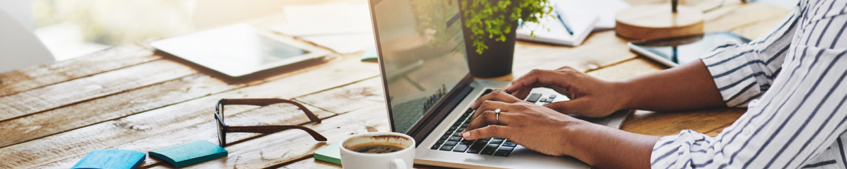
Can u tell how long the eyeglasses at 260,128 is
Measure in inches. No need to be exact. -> 5
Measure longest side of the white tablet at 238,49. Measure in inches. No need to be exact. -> 12
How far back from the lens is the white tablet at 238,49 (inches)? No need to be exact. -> 64
